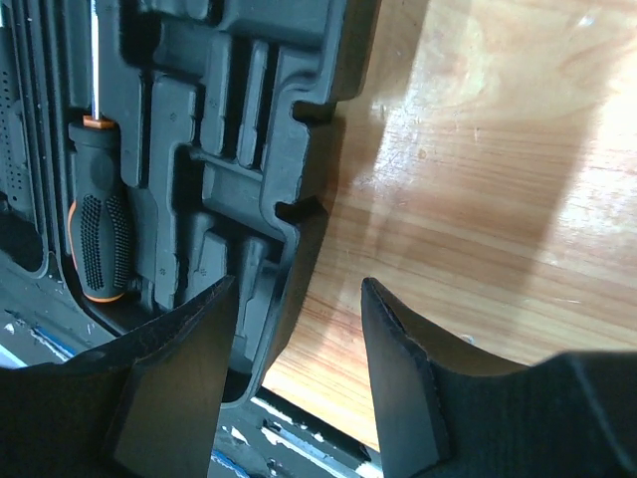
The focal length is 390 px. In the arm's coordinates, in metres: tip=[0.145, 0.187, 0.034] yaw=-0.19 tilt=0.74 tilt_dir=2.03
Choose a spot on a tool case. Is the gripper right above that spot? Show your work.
Tool case: at (222, 92)
Spot straight below the gripper: (303, 283)
Offset right in the image ≈ -0.030 m
Offset up in the image ≈ 0.071 m
Image right, in the arm's axes = (cos(yaw), sin(yaw)) = (cos(-0.19), sin(-0.19)) = (0.982, -0.189)
Image up, in the arm's axes = (-sin(yaw), cos(yaw)) = (0.189, 0.982)
Move = offset right · image right + offset up · image up = -0.030 · (0.982, -0.189) + 0.071 · (0.189, 0.982) = (-0.016, 0.075) m
Goal = tip + move = (0.145, 0.187) + (-0.016, 0.075) = (0.129, 0.262) m
Distance to move = √((-0.016)² + 0.075²) = 0.077 m
Lined up (within 0.02 m)? 0.077 ≥ 0.02, so no
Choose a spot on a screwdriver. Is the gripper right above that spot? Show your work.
Screwdriver: at (101, 218)
Spot straight below the gripper: (303, 283)
Offset right in the image ≈ -0.111 m
Offset up in the image ≈ 0.014 m
Image right, in the arm's axes = (cos(yaw), sin(yaw)) = (cos(-0.19), sin(-0.19)) = (0.982, -0.189)
Image up, in the arm's axes = (-sin(yaw), cos(yaw)) = (0.189, 0.982)
Move = offset right · image right + offset up · image up = -0.111 · (0.982, -0.189) + 0.014 · (0.189, 0.982) = (-0.106, 0.035) m
Goal = tip + move = (0.145, 0.187) + (-0.106, 0.035) = (0.039, 0.222) m
Distance to move = √((-0.106)² + 0.035²) = 0.112 m
Lined up (within 0.02 m)? 0.112 ≥ 0.02, so no
